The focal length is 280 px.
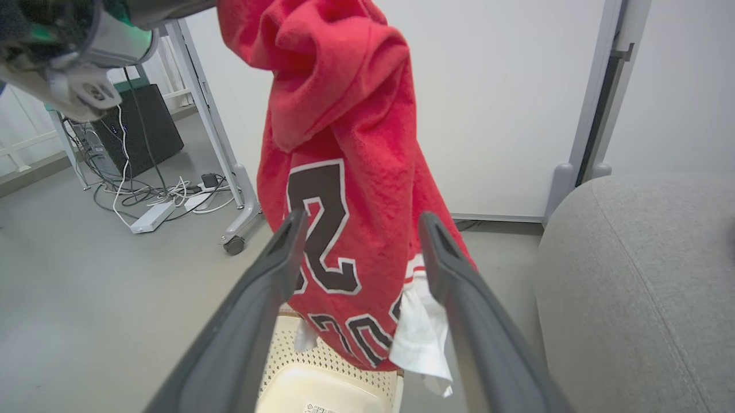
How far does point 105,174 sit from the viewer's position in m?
1.639

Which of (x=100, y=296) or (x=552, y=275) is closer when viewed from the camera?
(x=552, y=275)

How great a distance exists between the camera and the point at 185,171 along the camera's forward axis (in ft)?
5.323

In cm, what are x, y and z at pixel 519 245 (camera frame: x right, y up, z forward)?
(44.6, -11.7, 79.4)

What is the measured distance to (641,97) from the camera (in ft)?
1.820

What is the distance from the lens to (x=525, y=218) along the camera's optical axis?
2.560 ft

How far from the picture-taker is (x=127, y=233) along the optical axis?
1.130 metres

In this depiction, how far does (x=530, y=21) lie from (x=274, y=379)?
879 millimetres

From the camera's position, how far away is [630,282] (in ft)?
0.899

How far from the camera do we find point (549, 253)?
456 mm

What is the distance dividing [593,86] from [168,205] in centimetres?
154.5

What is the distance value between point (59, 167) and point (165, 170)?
1.091 metres

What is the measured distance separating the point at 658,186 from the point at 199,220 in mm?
1333

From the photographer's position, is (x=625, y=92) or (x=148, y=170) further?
(x=148, y=170)

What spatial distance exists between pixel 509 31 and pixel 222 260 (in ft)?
3.257

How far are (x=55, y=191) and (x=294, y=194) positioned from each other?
2.478 meters

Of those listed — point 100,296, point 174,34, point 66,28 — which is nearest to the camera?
point 66,28

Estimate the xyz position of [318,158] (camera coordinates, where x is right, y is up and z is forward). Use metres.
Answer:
(-0.021, 0.021, 0.127)

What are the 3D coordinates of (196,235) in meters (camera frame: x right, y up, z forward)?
(-0.639, -0.115, 1.051)

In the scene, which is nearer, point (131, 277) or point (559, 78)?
point (559, 78)

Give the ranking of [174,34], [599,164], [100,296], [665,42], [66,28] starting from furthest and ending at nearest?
[100,296] > [174,34] > [599,164] > [665,42] > [66,28]

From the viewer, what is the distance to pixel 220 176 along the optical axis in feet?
4.427

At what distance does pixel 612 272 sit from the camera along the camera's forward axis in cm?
29.8
